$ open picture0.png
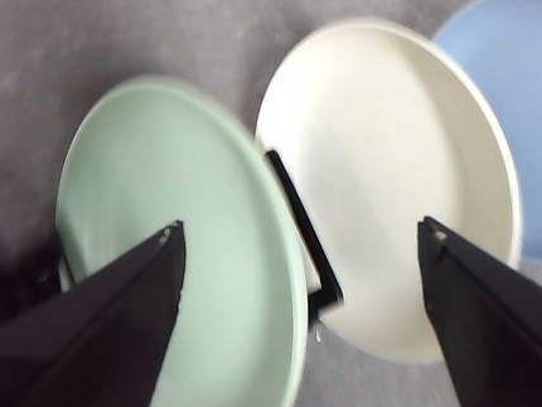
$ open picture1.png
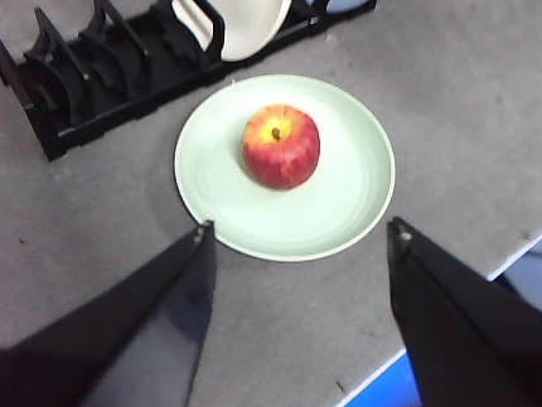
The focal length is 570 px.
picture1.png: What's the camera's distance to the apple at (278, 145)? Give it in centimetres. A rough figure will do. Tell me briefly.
It's about 48 cm away.
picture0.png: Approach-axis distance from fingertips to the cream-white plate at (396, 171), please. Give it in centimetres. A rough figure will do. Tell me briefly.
21 cm more.
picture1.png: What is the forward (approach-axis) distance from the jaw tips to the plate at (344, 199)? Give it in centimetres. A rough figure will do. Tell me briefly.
About 35 cm, forward only.
